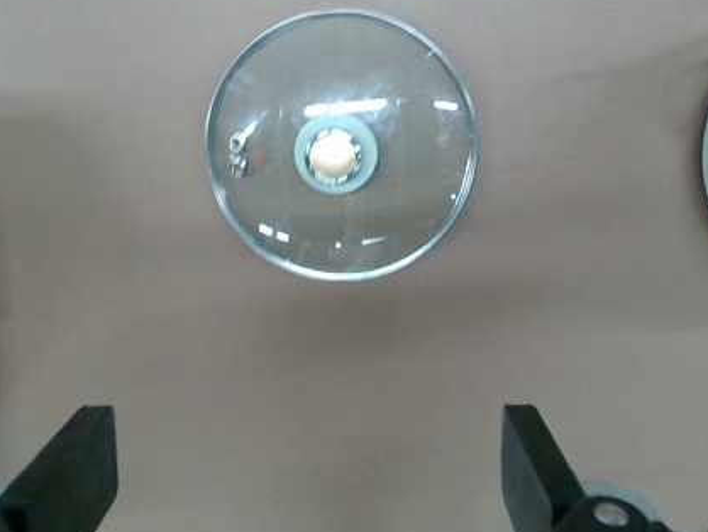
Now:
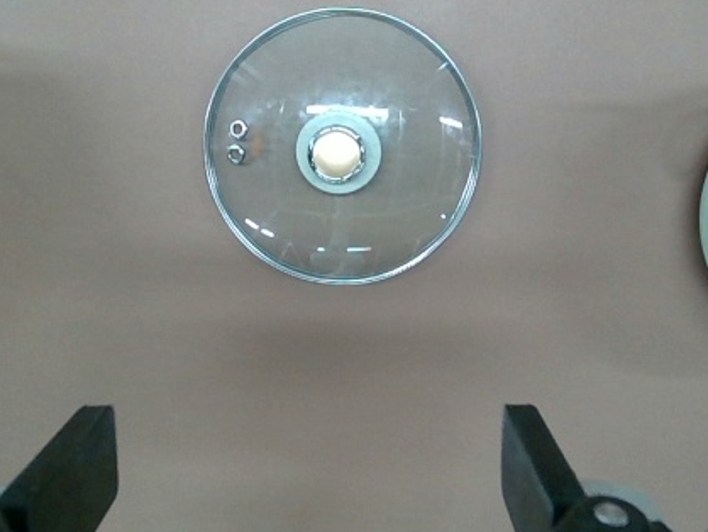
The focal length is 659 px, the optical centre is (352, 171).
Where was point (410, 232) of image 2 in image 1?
[418, 220]
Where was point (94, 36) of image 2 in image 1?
[89, 70]
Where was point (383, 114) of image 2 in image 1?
[375, 109]
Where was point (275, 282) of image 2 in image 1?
[294, 283]
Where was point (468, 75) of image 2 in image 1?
[455, 60]
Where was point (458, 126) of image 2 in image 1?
[450, 111]
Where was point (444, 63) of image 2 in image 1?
[429, 52]
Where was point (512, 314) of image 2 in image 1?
[528, 287]
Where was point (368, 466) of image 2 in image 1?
[406, 448]
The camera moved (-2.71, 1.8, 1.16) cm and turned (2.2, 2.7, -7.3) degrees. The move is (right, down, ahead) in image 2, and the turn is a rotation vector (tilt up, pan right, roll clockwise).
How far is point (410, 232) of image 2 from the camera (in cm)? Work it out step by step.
Same point in image 1: (418, 220)
Lens distortion: small
Without the rotation = (418, 220) rotated by (-2.2, -2.7, 7.3) degrees = (379, 251)
Shift in x = 379 - 410 = -31 px
Pixels from centre = 379 - 352 = 27 px
Depth = (focal length × move right - pixels from centre × move ahead) / shift = (659 × (-2.71) - 27 × 1.16) / (-31) = (-1785.89 - 31.32) / (-31) = -1817.21 / (-31) = 58.6 cm
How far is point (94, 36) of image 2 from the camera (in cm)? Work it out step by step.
Same point in image 1: (89, 70)
Lens distortion: small
Without the rotation = (89, 70) rotated by (-2.2, -2.7, 7.3) degrees = (68, 59)
Shift in x = 68 - 94 = -26 px
Pixels from centre = 68 - 352 = -284 px
Depth = (focal length × move right - pixels from centre × move ahead) / shift = (659 × (-2.71) - (-284) × 1.16) / (-26) = (-1785.89 - (-329.44)) / (-26) = -1456.45 / (-26) = 56.0 cm
